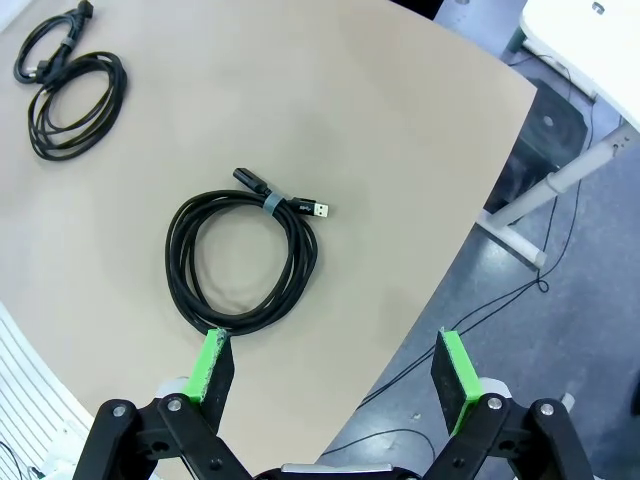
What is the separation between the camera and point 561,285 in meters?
1.17

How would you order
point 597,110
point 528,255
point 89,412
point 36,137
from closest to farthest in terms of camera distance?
point 89,412 < point 36,137 < point 528,255 < point 597,110

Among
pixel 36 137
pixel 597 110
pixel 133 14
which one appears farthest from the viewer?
pixel 597 110

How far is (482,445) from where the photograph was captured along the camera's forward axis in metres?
0.07

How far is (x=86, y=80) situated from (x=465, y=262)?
1.21 m

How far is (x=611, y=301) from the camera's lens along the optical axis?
3.754 ft

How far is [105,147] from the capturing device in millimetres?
353

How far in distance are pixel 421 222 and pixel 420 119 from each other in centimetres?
11.1

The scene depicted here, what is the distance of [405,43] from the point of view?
1.199ft

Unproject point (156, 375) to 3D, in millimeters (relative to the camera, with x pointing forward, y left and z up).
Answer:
(306, 158, -122)

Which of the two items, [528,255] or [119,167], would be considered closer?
[119,167]

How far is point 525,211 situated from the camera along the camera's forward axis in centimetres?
95.3

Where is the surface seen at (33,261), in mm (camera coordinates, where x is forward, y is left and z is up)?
(331, 342, -16)

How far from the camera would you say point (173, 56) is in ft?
1.22

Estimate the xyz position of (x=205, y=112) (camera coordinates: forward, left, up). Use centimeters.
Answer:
(35.5, 12.4, 14.5)

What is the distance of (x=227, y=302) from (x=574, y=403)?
1.44 meters

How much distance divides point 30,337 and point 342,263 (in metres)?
0.37

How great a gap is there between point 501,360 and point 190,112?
1239 millimetres

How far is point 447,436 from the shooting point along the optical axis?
1.11 meters

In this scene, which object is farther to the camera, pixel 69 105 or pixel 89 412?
pixel 69 105

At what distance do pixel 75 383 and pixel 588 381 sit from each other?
62.95 inches

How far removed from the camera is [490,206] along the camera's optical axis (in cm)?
119.7

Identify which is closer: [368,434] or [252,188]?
[252,188]
